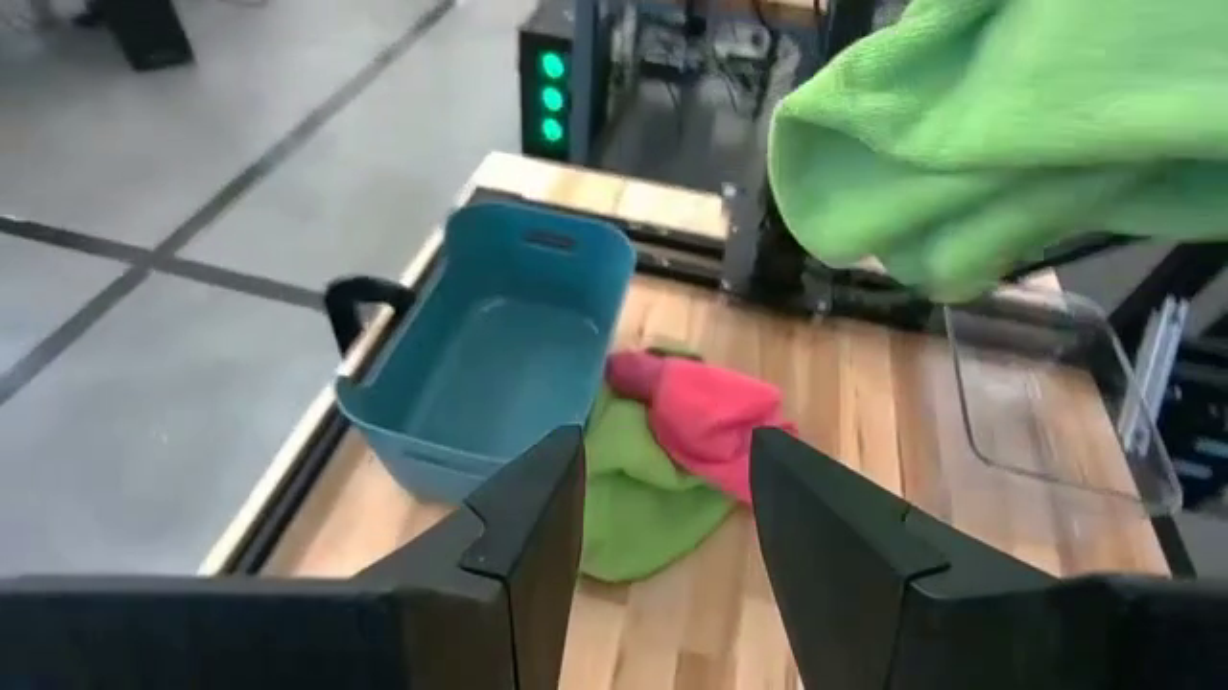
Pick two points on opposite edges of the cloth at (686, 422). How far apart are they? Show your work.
Actual size ≈ 9.2 cm
Endpoints: (668, 454), (718, 368)
Size in the image = √((718 − 668)² + (454 − 368)²) = 99 px
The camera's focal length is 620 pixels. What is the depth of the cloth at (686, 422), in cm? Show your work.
Distance from the camera = focal length × actual size ÷ size in the image = 620 × 9.2 ÷ 99 = 57.6 cm
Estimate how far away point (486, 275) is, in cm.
64.0
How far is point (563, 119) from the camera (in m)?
2.199
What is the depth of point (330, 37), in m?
3.025
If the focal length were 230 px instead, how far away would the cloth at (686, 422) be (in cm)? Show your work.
Distance from the camera = focal length × actual size ÷ size in the image = 230 × 9.2 ÷ 99 = 21.4 cm
